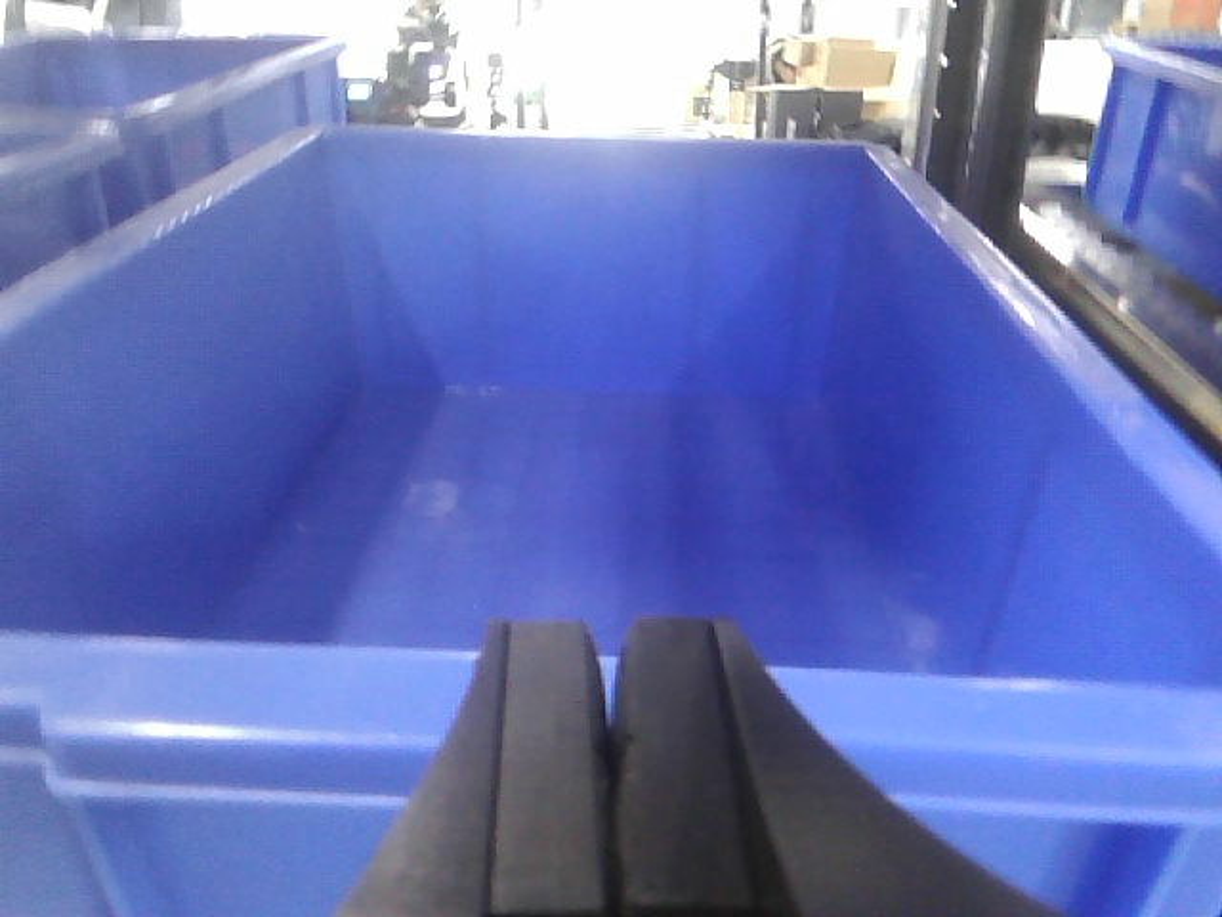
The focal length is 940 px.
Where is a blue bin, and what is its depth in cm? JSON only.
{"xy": [1156, 161], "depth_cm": 87.7}
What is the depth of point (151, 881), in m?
0.185
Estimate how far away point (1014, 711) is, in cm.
16.2
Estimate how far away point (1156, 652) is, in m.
0.230
